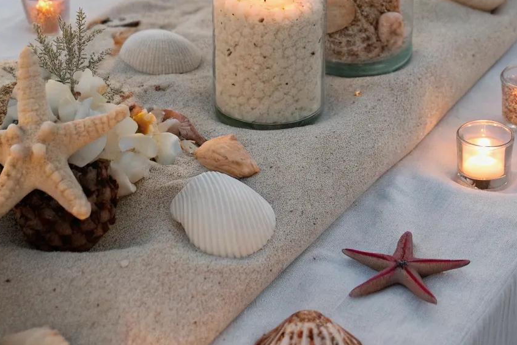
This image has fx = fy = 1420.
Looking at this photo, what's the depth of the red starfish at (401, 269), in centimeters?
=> Roughly 88.2 cm.
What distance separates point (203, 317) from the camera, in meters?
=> Roughly 0.839 m from the viewpoint.
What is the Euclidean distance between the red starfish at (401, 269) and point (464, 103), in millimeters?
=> I get 251 mm.
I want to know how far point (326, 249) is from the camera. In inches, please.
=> Close to 36.5 in.
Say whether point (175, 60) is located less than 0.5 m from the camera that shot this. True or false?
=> false
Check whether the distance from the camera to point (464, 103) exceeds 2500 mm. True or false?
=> false
